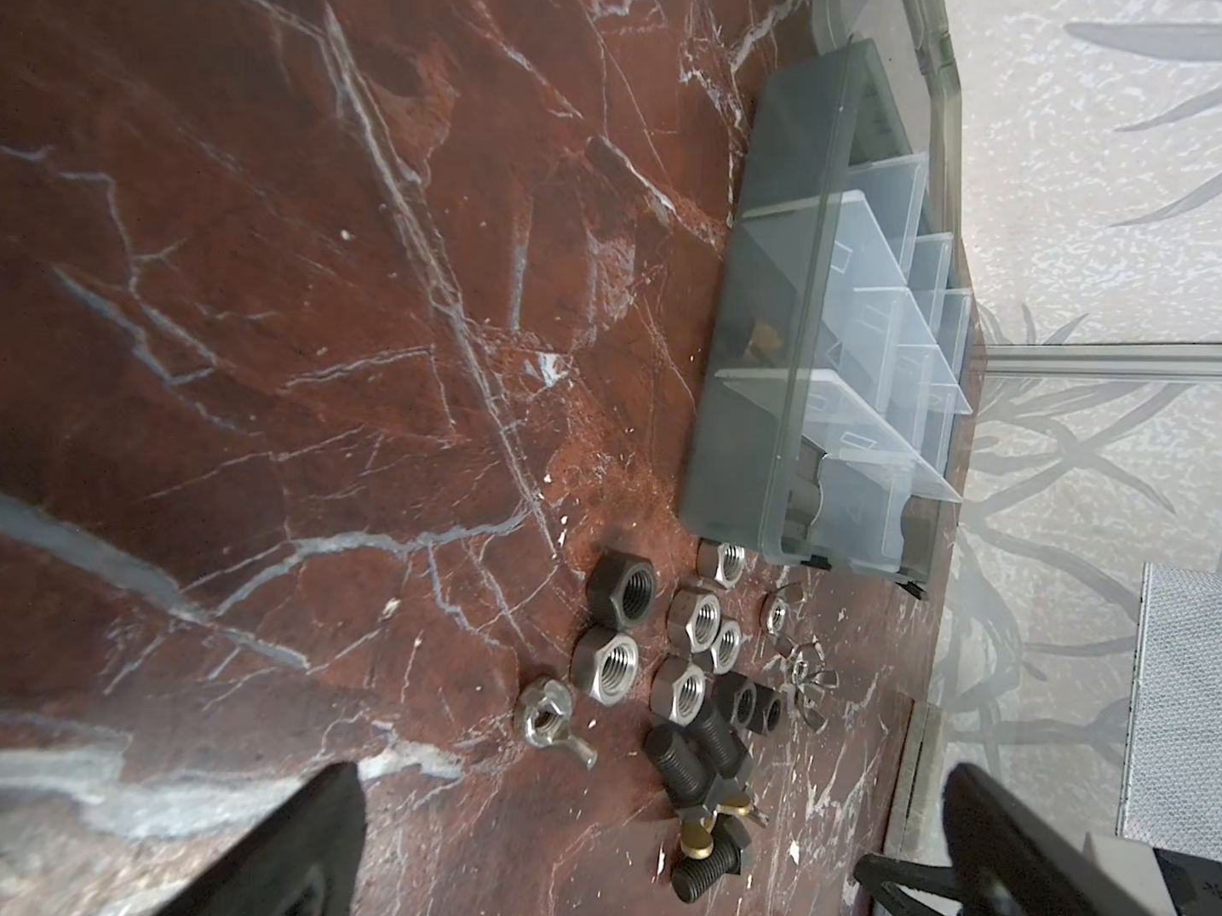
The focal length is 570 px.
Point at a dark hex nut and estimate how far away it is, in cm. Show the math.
Position in the image: (624, 574)
Edge pixels: (608, 626), (632, 555)
Size in the image = √((632 − 608)² + (626 − 555)²) = 75 px
Real size ≈ 2.5 cm
Depth = focal length × real size ÷ size in the image = 570 × 2.5 ÷ 75 = 19.0 cm
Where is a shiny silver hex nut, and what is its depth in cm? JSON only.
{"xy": [692, 613], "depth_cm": 24.3}
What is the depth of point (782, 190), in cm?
23.5
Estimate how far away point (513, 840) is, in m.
0.190
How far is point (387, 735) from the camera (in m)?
0.150
